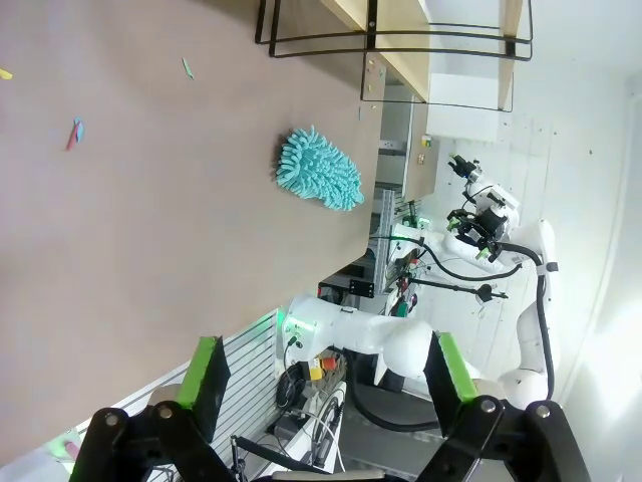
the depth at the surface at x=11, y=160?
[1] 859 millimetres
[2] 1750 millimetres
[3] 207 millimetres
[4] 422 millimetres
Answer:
[3]
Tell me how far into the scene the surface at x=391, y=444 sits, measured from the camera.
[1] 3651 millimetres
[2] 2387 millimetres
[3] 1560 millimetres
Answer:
[3]
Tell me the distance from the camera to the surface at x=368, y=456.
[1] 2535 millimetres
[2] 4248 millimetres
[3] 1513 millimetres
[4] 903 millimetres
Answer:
[3]
